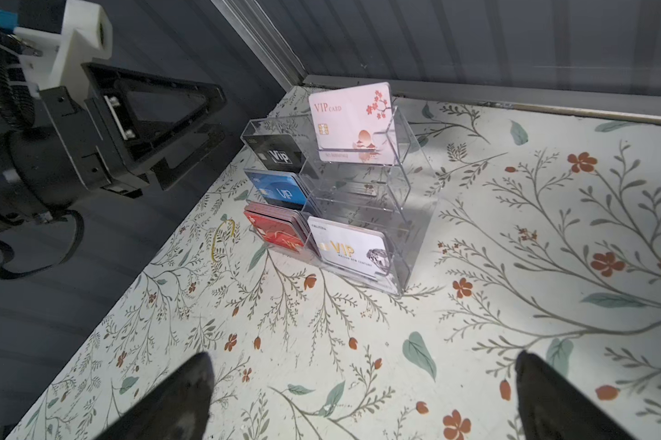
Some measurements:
Q1. What's the sideways correction so the jaws line up with the red card near <277, 231> in meters?
A1. That's 0.084 m to the left.

Q2. The red card near <277, 231>: still ahead of the fingertips after they advance 0.4 m in the direction they face?
A2. No.

Q3. Suppose you drive the end effector forward by 0.09 m. Would you still come up short of the black card near <277, 149>?
A3. Yes.

Q4. State whether the black card near <277, 149> appears left or right of the gripper.
A4. From what I can see, left.

